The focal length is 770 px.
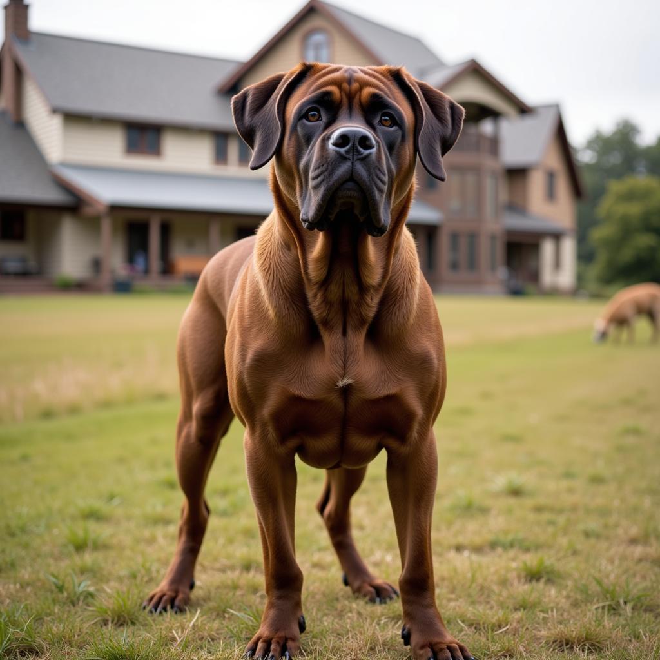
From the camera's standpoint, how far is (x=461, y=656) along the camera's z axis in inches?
110

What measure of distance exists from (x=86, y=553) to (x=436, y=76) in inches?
992

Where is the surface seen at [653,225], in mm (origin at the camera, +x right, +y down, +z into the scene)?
(19566, -6340, 46719)

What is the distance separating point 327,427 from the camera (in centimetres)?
277

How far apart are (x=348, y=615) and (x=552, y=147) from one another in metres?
38.7

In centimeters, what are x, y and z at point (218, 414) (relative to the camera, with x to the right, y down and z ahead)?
(-51, 38, 352)

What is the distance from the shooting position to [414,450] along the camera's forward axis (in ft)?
9.46

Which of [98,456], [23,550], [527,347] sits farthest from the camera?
[527,347]

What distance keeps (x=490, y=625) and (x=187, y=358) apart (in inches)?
69.7

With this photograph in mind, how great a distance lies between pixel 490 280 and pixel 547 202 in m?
8.75

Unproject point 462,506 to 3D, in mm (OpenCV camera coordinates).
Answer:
(898, 1195, 5230)

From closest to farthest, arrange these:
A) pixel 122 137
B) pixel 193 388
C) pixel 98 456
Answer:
pixel 193 388, pixel 98 456, pixel 122 137

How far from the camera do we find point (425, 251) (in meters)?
32.4

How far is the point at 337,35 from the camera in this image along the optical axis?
2698cm

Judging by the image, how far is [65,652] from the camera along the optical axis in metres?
2.91

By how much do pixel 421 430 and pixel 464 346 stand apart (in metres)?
12.2

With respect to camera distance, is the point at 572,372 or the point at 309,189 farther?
the point at 572,372

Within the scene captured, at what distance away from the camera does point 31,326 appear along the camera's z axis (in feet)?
42.0

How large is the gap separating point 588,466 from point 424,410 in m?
4.11

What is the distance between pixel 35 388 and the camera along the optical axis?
8.96 meters

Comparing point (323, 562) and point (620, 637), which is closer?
point (620, 637)

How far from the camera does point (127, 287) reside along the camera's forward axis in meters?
23.9
